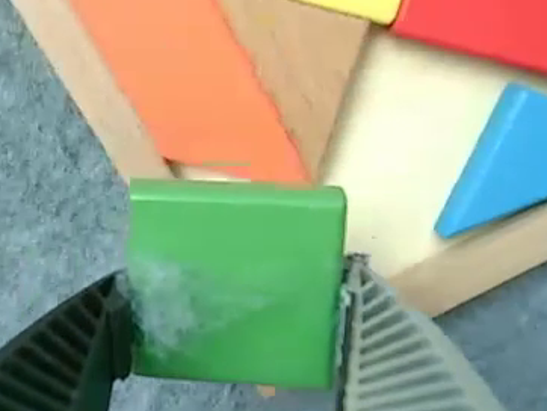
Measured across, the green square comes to 36 millimetres.
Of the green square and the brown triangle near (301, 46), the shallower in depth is the green square.
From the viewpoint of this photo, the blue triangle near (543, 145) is 141 millimetres away.
